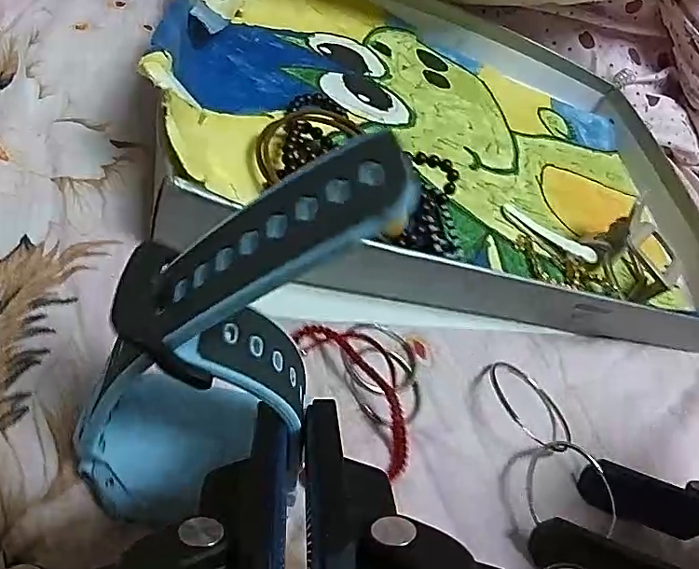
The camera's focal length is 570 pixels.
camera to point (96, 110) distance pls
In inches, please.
Around 8.5 in.
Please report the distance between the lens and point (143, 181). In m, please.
Around 0.204 m.
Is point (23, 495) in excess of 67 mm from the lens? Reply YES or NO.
YES.
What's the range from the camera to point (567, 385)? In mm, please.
Around 235 mm.
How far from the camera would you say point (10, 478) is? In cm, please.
Around 12.0 cm.
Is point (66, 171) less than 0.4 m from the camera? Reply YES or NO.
YES.
